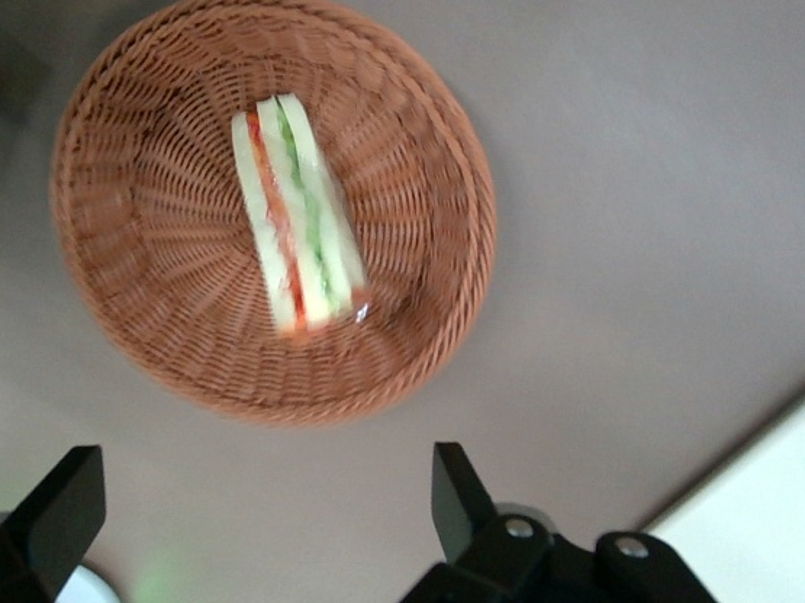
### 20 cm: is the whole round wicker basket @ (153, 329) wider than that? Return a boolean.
True

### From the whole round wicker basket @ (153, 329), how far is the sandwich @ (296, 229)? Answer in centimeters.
17.8 cm.

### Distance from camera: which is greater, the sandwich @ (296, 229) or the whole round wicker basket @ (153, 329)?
The whole round wicker basket.

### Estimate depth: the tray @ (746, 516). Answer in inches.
17.7 in.

